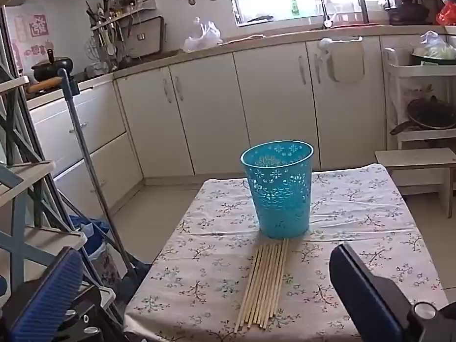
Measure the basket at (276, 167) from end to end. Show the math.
True span: about 19.8 cm
Edges: (277, 141), (277, 238)
Span in the image = 238 - 141 = 97 px
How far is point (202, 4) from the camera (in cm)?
190.7
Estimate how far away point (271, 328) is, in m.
0.37
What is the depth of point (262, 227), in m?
0.58
